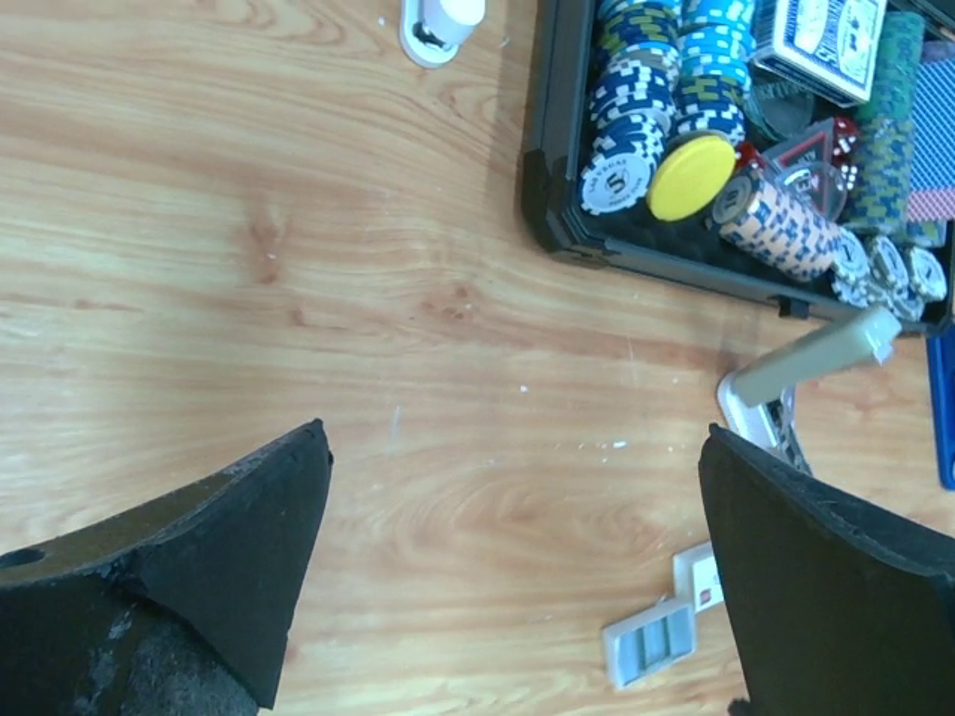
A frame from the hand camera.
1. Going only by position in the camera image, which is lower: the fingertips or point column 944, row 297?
The fingertips.
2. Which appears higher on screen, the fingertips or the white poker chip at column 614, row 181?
The white poker chip at column 614, row 181.
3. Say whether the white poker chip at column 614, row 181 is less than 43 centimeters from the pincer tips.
Yes.
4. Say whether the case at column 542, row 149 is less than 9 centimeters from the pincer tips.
No.
